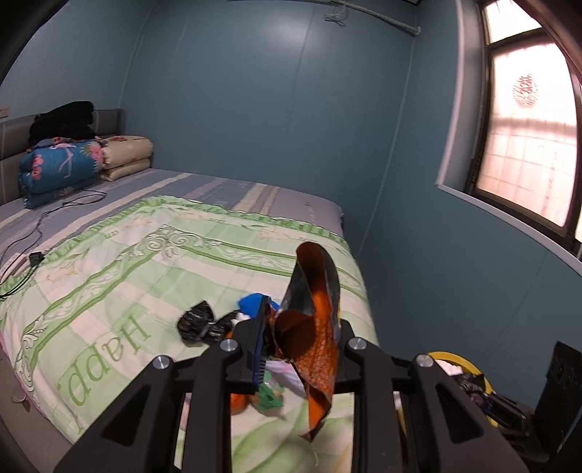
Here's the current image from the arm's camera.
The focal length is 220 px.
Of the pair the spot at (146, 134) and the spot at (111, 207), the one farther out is the spot at (146, 134).
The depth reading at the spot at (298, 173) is 67 inches.
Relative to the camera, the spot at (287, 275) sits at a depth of 23 inches.
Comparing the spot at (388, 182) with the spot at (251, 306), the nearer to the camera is the spot at (251, 306).
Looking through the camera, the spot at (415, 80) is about 43 inches away.
